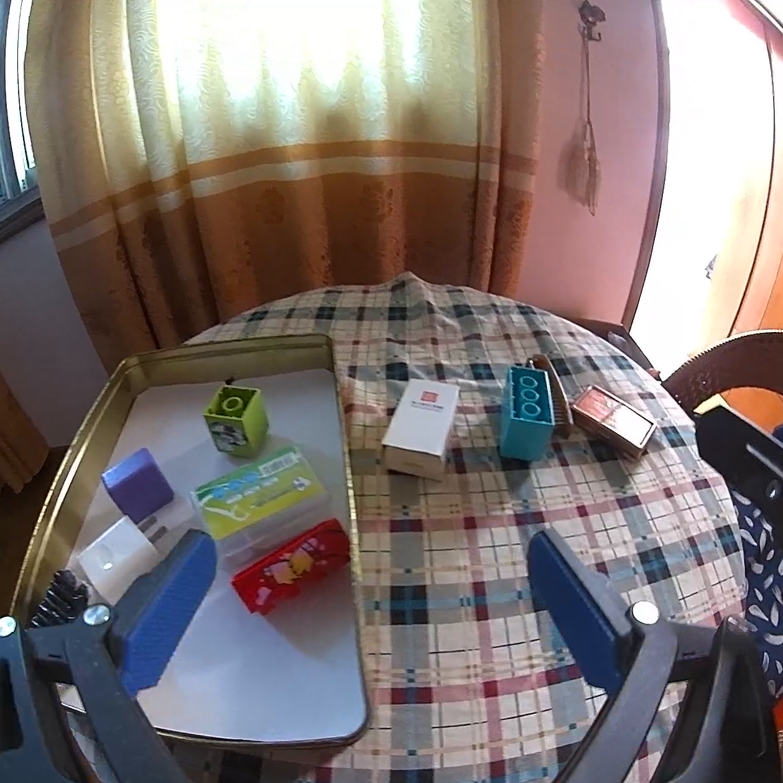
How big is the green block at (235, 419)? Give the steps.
Actual span ≈ 4.7 cm
Edges: (231, 454), (240, 387)
Apparent span = sqrt((240 - 231)^2 + (454 - 387)^2) = 68 px
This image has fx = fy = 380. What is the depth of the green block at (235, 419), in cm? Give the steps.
Distance from the camera = focal length * actual span / apparent span = 380 * 4.7 / 68 = 26.3 cm
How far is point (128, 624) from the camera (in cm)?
6.1
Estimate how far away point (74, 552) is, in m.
0.188
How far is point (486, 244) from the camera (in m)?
0.620
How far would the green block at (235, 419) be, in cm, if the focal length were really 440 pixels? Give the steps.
Distance from the camera = focal length * actual span / apparent span = 440 * 4.7 / 68 = 30.4 cm
